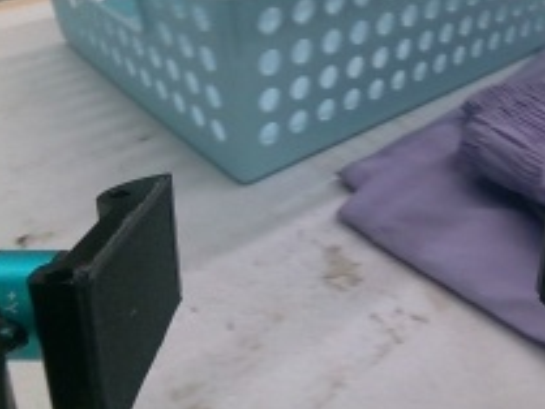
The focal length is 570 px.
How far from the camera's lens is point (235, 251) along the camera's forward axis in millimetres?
209

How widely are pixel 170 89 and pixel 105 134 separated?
46 mm

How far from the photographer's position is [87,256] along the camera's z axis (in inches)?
2.98

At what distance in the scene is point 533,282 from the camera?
0.188m

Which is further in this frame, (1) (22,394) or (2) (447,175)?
(2) (447,175)

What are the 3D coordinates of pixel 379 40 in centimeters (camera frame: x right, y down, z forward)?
(4.5, -6.9, 23.5)

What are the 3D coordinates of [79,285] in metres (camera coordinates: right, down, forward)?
(-0.024, 0.010, 0.071)

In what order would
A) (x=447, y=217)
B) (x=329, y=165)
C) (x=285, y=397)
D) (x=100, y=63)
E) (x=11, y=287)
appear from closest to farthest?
(x=11, y=287) → (x=285, y=397) → (x=447, y=217) → (x=329, y=165) → (x=100, y=63)

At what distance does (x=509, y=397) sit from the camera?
159 mm

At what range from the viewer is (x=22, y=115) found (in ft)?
0.941

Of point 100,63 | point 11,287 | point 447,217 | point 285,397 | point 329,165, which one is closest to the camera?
point 11,287

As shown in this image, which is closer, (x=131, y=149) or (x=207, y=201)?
(x=207, y=201)

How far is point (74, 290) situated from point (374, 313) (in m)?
0.129

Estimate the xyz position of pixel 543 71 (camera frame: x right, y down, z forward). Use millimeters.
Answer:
(152, -75, 307)

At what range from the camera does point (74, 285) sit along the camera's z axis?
7.1 cm

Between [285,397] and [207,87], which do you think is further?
[207,87]

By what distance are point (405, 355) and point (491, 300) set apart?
3.7 centimetres

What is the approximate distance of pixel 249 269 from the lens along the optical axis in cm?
20.1

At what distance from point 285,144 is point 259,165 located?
1.4 centimetres

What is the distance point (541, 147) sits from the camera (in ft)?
0.687

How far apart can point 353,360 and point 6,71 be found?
0.263m

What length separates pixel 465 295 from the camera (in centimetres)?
18.6
